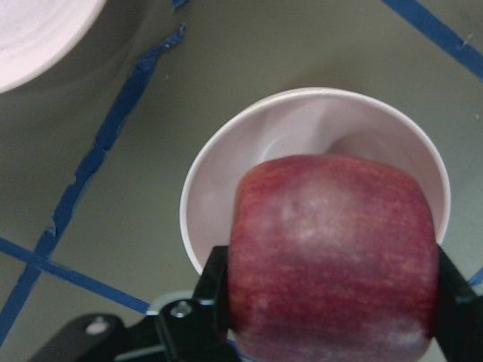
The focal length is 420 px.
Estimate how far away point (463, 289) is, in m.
0.118
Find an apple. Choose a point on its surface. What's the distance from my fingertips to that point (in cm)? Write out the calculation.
Where the fingertips would meet: pixel (324, 266), depth ~ 15.9 cm
Apple: pixel (333, 252), depth ~ 11.7 cm
Forward = object depth - fingertip depth = 11.7 - 15.9 = -4.2 cm
Right of the fingertips ~ 0.0 cm
Down from the fingertips ~ -1.4 cm
Straight-line distance = sqrt(forward**2 + right**2 + down**2) = sqrt((-4.2)**2 + 0.0**2 + (-1.4)**2) = 4.4 cm
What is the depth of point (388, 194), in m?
0.127
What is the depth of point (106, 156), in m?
0.227
